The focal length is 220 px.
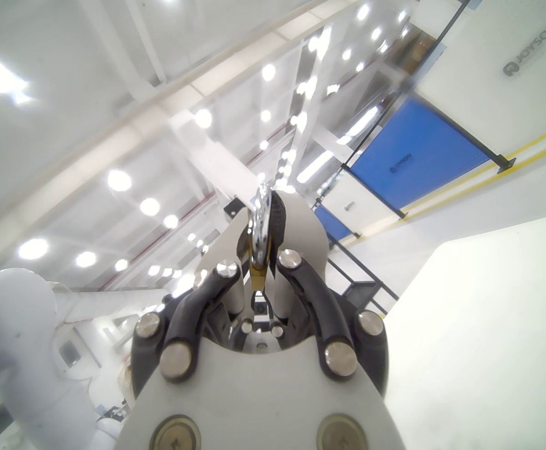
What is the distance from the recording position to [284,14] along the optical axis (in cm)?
343.9

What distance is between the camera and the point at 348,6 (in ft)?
11.130

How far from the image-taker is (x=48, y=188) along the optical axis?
2596 millimetres

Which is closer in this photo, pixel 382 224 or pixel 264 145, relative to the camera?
pixel 382 224

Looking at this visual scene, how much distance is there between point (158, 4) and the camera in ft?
7.464

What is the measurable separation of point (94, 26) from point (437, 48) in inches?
134.95

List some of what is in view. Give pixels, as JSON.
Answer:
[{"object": "lock", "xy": [255, 248]}]

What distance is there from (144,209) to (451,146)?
5121 mm

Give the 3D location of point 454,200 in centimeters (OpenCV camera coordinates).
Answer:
(187.6, -25.6, 222.4)

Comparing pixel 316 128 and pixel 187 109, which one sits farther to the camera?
pixel 316 128

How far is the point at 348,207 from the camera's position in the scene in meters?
4.134

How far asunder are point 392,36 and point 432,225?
5.637 meters

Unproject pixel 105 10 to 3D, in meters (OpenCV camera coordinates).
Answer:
(-1.867, -2.388, 2.017)

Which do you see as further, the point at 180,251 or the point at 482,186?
the point at 180,251

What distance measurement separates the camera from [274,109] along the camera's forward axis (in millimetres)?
4794

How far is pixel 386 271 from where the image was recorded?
2504 mm

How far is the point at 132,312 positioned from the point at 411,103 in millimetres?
7510

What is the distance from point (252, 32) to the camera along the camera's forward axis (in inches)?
130.69
